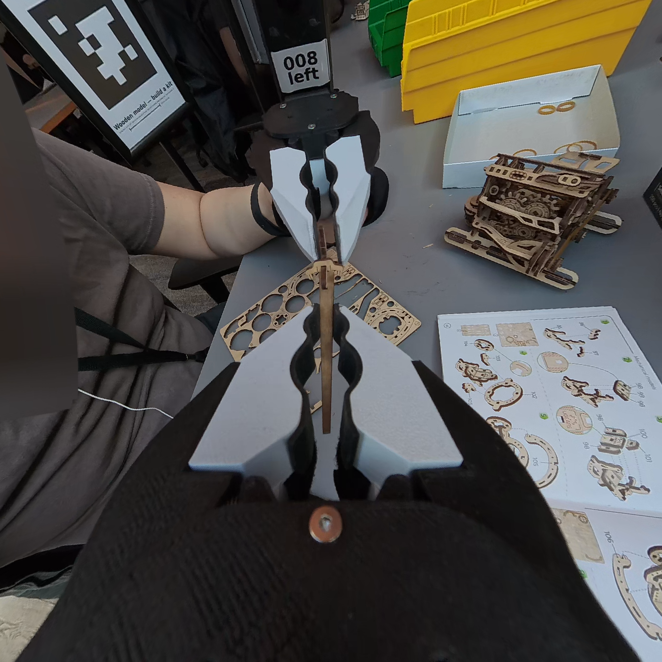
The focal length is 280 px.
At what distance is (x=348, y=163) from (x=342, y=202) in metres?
0.037

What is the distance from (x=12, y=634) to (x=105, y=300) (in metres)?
1.453

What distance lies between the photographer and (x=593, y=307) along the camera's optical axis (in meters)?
0.243

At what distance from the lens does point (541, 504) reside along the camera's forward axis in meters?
0.057

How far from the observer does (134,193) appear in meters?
0.352

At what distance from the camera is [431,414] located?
76mm

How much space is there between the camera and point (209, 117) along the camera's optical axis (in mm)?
1081

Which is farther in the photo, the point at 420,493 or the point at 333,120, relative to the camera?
the point at 333,120

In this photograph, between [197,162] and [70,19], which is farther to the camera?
[197,162]

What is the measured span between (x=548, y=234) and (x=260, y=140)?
253mm

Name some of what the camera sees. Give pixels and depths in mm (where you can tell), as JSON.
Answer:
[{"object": "open instruction booklet", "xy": [551, 394], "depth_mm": 209}, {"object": "punched-out wooden sheet", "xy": [287, 315]}, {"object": "long thin wooden strip", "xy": [326, 358], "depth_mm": 144}, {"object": "white box", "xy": [465, 143], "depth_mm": 407}, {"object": "partly built wooden model", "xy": [519, 215], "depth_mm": 247}]

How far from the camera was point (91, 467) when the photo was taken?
11.06 inches

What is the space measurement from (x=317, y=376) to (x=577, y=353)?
223 millimetres

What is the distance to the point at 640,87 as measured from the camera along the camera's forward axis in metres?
0.364

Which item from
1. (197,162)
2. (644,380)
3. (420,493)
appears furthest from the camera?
(197,162)

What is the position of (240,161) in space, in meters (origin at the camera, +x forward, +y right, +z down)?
(1.243, -0.407, -0.760)

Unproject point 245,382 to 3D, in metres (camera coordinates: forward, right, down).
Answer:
(0.087, -0.027, 0.016)

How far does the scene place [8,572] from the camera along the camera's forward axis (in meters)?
0.378
